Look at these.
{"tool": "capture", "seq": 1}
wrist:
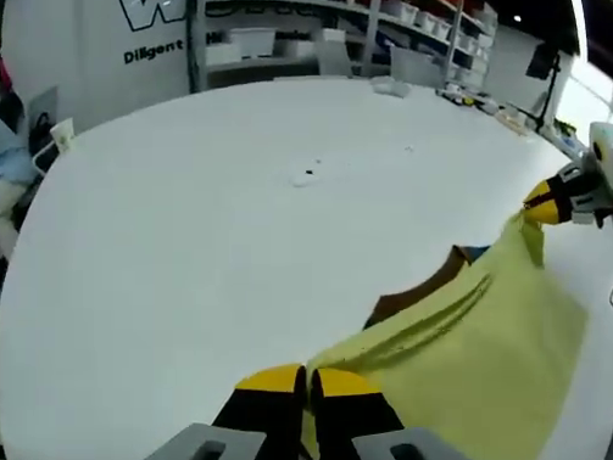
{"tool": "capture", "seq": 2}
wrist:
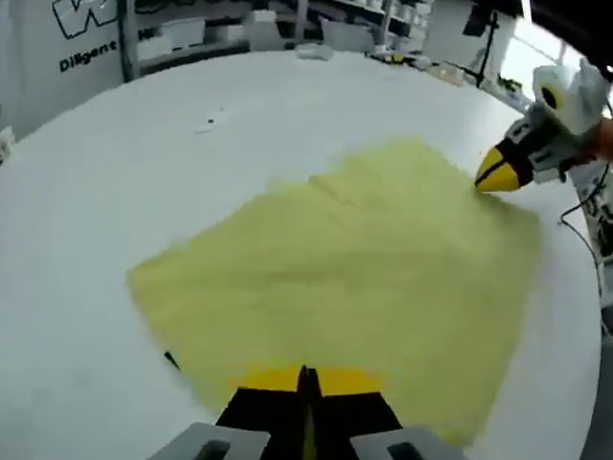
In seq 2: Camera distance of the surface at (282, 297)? roughly 0.148 meters
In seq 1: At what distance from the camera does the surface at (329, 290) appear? roughly 0.209 meters
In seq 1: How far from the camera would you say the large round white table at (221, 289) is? roughly 0.202 meters
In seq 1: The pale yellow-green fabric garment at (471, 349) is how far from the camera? roughly 0.160 meters
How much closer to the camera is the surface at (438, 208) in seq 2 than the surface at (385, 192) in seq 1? 0.091 meters
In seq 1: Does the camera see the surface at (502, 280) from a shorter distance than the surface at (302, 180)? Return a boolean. true
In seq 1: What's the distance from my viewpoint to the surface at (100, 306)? roughly 0.173 meters
